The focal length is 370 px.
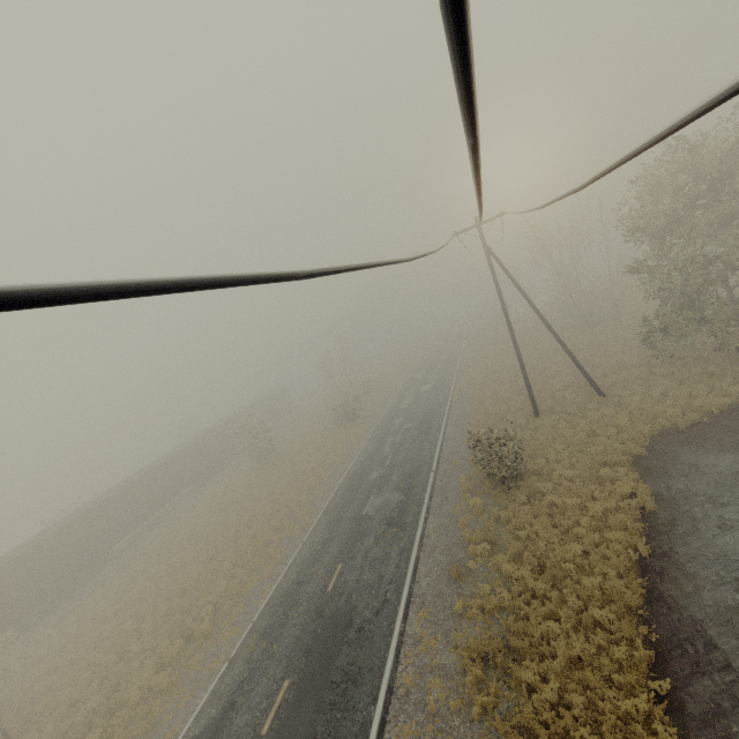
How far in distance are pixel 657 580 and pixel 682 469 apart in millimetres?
5511

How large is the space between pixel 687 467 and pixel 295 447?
33.0m

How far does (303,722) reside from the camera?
422 inches

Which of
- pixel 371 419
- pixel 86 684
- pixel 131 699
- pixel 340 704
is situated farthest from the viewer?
pixel 371 419

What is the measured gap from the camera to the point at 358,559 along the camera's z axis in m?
16.7

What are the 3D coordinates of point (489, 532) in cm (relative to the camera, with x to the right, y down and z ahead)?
(465, 635, 1437)

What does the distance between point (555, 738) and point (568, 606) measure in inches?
136

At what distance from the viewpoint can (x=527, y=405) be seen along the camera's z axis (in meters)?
24.2

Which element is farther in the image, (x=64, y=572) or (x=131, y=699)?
(x=64, y=572)

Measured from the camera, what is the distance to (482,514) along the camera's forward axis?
53.6 ft

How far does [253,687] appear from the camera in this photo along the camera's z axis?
12625 mm

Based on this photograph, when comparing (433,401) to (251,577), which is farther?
(433,401)

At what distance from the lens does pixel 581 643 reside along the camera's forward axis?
31.9 ft

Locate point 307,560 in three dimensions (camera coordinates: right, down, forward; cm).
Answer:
(-309, 955, 1847)

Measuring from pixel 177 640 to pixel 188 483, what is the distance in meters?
23.0

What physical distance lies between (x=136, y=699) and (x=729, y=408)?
2734 cm

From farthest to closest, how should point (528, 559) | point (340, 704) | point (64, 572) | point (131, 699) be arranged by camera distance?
1. point (64, 572)
2. point (131, 699)
3. point (528, 559)
4. point (340, 704)

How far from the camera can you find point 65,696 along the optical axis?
1681 cm

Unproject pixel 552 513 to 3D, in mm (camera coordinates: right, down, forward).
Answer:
(7136, 5605, 14406)

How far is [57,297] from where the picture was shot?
1102 millimetres

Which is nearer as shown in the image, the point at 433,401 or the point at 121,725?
the point at 121,725

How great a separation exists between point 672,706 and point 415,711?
19.6 feet
